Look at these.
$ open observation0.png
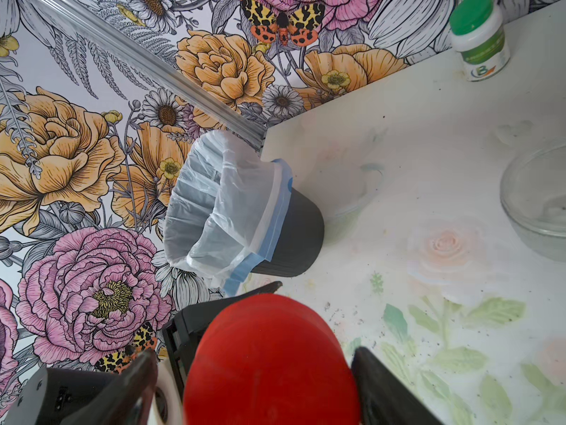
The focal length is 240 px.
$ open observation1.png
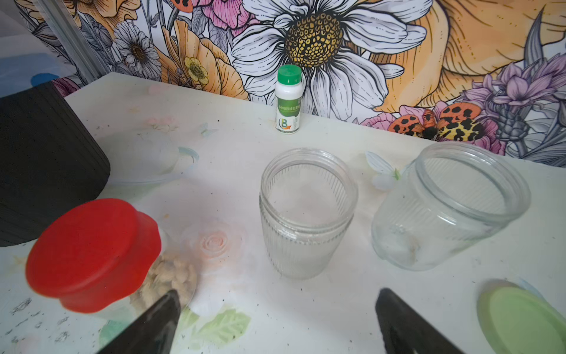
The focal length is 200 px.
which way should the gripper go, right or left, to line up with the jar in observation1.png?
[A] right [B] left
[B]
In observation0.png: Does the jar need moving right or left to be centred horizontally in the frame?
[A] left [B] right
[A]
